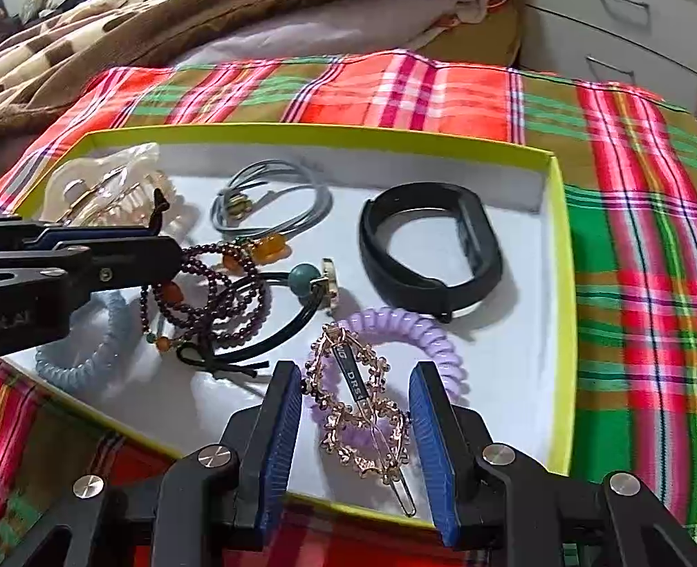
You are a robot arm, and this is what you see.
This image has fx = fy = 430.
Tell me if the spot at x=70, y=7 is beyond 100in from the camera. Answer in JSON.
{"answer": false}
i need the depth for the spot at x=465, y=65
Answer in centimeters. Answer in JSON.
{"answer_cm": 27.4}
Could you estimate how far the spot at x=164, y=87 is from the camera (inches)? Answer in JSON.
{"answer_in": 12.3}
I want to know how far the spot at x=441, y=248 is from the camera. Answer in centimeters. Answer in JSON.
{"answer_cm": 18.1}
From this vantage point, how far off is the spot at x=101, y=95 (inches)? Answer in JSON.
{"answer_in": 13.2}
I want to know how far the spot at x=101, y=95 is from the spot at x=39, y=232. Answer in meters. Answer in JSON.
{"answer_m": 0.279}
